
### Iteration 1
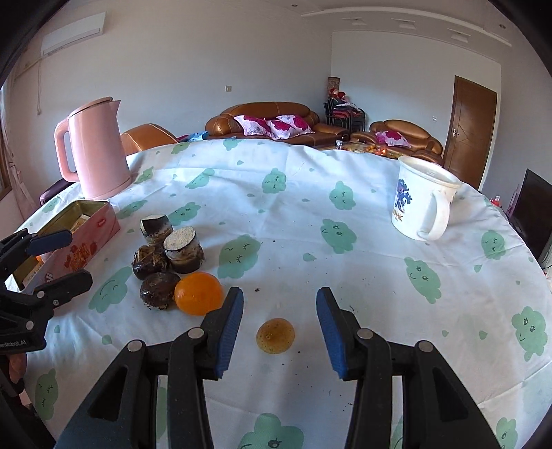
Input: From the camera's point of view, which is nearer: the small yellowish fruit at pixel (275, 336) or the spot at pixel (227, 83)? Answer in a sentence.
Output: In this photo, of the small yellowish fruit at pixel (275, 336) and the spot at pixel (227, 83), the one closer to the camera is the small yellowish fruit at pixel (275, 336).
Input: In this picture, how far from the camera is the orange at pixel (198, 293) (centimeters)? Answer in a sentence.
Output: The orange at pixel (198, 293) lies at roughly 15.2 centimeters from the camera.
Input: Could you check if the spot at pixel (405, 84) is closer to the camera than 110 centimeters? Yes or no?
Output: no
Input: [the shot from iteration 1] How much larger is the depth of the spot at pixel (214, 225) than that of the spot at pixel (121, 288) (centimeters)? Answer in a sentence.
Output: The additional distance from the camera to the spot at pixel (214, 225), beyond the spot at pixel (121, 288), is 9.4 centimeters.

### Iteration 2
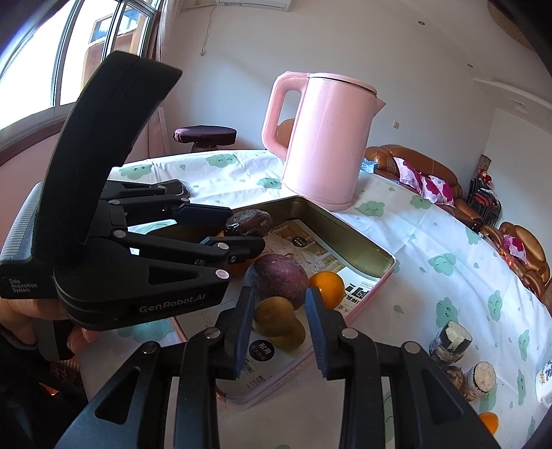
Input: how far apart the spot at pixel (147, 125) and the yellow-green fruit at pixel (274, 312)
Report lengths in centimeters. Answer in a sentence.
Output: The actual distance between the spot at pixel (147, 125) and the yellow-green fruit at pixel (274, 312) is close to 227.3 centimeters.

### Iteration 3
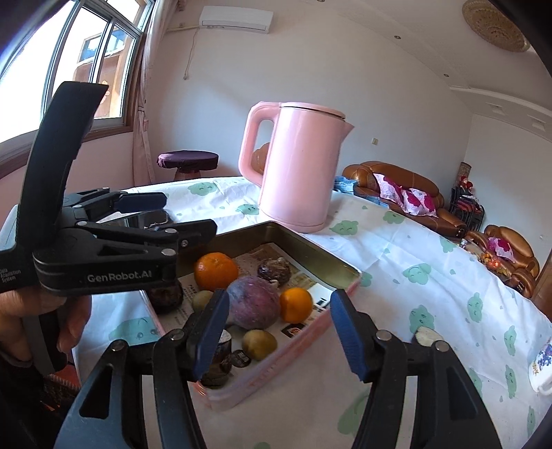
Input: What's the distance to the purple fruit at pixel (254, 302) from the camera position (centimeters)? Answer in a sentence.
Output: From the viewpoint of this photo, the purple fruit at pixel (254, 302) is 16.2 centimeters away.
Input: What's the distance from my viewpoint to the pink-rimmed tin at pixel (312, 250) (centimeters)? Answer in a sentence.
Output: Seen from the camera, the pink-rimmed tin at pixel (312, 250) lies at a depth of 26.7 centimeters.
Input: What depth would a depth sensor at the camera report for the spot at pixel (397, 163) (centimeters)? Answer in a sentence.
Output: From the lens, the spot at pixel (397, 163) is about 271.8 centimeters away.
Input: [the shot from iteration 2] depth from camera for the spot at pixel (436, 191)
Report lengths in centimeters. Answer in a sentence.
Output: Judging by eye, the spot at pixel (436, 191) is 206.8 centimeters from the camera.
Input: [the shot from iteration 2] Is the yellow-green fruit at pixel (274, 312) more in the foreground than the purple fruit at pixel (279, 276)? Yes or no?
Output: yes
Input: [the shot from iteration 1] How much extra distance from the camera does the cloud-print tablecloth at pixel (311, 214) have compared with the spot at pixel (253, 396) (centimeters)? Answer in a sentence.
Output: The depth gap between the spot at pixel (253, 396) and the farther cloud-print tablecloth at pixel (311, 214) is 17.8 centimeters.
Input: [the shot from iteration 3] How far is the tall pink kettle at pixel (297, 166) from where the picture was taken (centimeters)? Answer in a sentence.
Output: The picture puts the tall pink kettle at pixel (297, 166) at a depth of 34.6 centimeters.
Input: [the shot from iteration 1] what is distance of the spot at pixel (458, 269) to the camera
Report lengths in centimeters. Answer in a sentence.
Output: The spot at pixel (458, 269) lies at roughly 19.8 centimeters from the camera.
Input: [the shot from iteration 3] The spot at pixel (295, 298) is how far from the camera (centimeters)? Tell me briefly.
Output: The spot at pixel (295, 298) sits 19.3 centimeters from the camera.
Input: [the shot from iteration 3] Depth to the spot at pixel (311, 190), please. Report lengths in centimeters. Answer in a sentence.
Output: The camera sees the spot at pixel (311, 190) at a depth of 36.1 centimeters.
